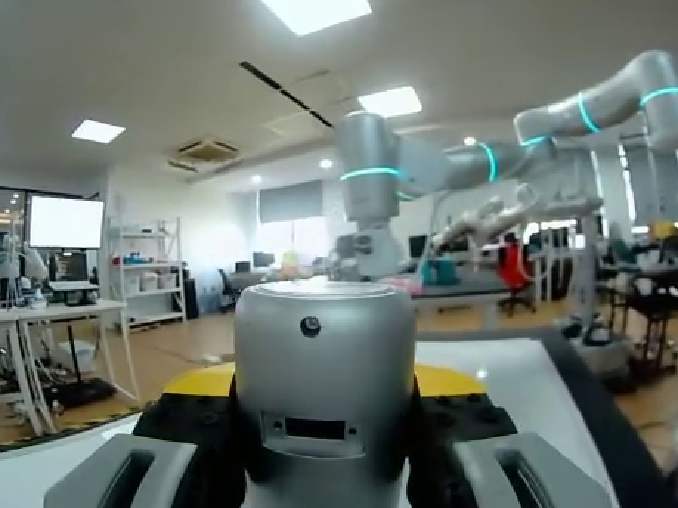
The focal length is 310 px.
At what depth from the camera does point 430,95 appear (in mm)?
3009

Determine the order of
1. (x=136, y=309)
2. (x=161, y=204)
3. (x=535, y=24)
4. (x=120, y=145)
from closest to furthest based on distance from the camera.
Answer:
1. (x=535, y=24)
2. (x=120, y=145)
3. (x=136, y=309)
4. (x=161, y=204)

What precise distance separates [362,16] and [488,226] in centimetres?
168.6

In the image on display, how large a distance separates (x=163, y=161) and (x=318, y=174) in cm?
269.4

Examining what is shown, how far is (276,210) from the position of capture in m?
5.714

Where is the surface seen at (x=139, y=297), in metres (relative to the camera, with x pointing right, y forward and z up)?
(-3.144, 4.214, -0.745)

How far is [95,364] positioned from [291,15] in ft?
11.443

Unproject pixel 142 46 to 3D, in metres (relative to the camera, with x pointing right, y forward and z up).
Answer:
(-1.510, 1.648, 1.567)

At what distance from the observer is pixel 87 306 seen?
4.935 feet

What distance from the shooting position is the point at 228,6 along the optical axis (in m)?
1.498

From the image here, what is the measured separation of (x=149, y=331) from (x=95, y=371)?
5.795ft

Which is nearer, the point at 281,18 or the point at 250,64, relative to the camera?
the point at 281,18

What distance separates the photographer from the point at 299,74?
2.513 metres

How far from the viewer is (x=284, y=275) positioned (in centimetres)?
243.9

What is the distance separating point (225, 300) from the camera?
5726mm

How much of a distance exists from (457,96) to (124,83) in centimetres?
343.7

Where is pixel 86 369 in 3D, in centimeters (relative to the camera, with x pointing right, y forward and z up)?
(-220.7, 195.3, -108.1)

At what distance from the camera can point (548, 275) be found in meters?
4.010

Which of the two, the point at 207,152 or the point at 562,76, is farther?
the point at 207,152

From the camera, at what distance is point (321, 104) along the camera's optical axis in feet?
10.312

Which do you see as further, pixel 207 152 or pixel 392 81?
pixel 207 152

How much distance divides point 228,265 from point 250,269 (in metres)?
0.557

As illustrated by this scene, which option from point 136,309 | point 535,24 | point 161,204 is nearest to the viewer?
point 535,24
